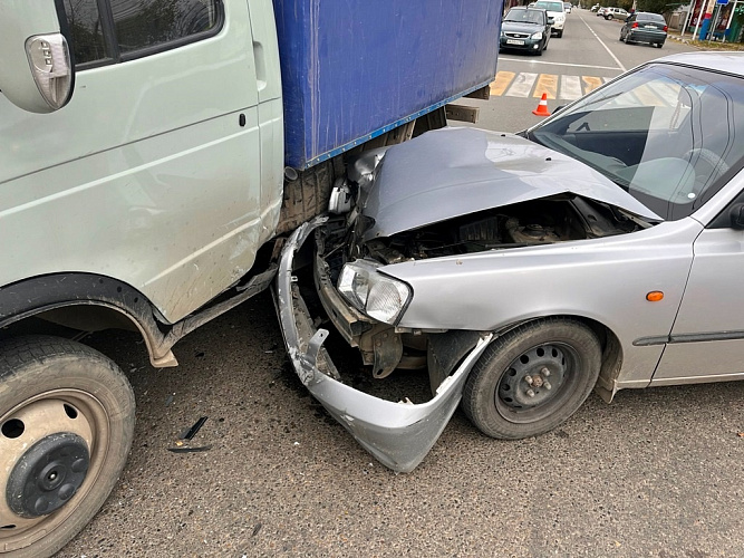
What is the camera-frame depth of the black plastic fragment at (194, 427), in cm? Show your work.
Edge pixels: (184, 439), (207, 417)
Actual size across the view ≈ 15.9 cm
Apparent size = sqrt((207 - 184)^2 + (439 - 417)^2) = 32 px
Focal length ≈ 550 px
Depth = focal length * actual size / apparent size = 550 * 15.9 / 32 = 273.3 cm
